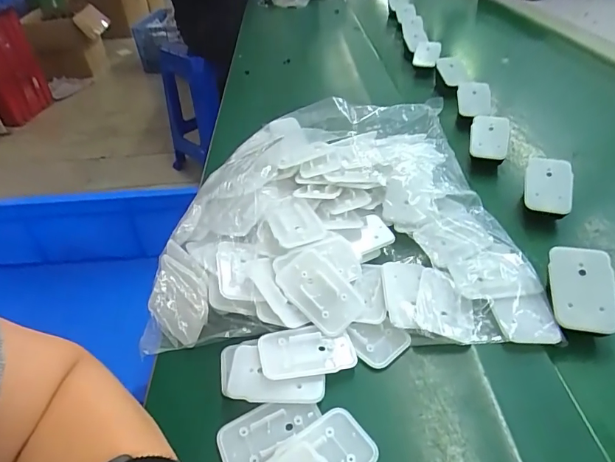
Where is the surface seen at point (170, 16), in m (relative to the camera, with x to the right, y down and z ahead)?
(-0.570, -0.892, 1.781)

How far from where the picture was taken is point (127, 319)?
0.831 meters

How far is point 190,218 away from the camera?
0.387 metres

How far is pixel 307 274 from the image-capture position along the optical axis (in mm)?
348

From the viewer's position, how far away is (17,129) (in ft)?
6.170

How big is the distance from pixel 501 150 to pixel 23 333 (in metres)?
0.477

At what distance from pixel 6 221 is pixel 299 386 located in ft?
2.187

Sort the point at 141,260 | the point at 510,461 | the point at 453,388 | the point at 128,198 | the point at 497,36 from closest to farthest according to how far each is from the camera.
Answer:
the point at 510,461 → the point at 453,388 → the point at 128,198 → the point at 141,260 → the point at 497,36

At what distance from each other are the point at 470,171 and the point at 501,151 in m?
0.040

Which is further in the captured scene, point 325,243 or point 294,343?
point 325,243

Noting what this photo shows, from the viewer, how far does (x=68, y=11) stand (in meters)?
2.002

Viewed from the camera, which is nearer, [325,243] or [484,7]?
[325,243]

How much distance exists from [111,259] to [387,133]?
558 millimetres

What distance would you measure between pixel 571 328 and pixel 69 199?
71.1 cm

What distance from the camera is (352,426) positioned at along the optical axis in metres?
0.282

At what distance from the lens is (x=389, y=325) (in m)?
0.333

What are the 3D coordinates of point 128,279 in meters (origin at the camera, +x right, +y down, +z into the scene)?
(-0.334, 0.090, 0.800)

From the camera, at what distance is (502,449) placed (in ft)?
0.865

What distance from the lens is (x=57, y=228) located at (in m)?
0.731

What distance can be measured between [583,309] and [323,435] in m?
0.208

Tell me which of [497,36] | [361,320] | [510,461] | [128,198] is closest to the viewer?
[510,461]

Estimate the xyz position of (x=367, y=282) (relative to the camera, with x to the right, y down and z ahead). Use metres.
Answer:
(0.051, 0.044, 0.364)

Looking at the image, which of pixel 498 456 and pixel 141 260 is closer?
pixel 498 456
